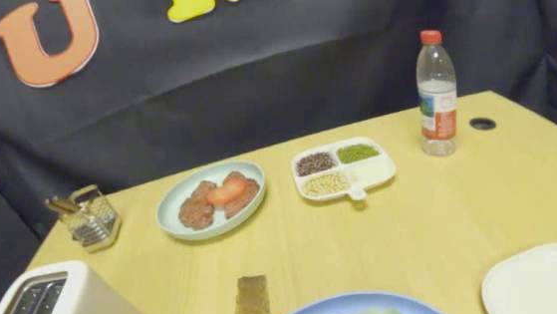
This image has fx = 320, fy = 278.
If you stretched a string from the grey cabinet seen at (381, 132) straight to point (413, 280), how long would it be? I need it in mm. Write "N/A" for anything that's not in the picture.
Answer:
N/A
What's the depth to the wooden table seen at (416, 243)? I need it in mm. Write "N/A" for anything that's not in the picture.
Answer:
353 mm
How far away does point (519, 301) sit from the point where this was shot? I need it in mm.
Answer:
220 mm
